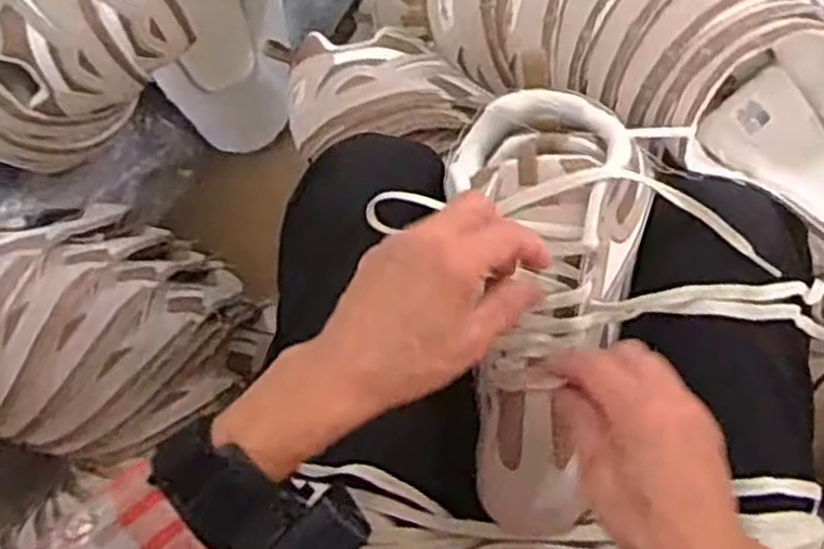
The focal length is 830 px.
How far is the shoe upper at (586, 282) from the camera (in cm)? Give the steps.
Opposite edges: (524, 88), (570, 529)
Actual size ≈ 26.0 cm
Size in pixels = √((570 − 524)² + (529 − 88)²) = 443 px
Depth = focal length × actual size / size in pixels = 830 × 26.0 / 443 = 48.7 cm
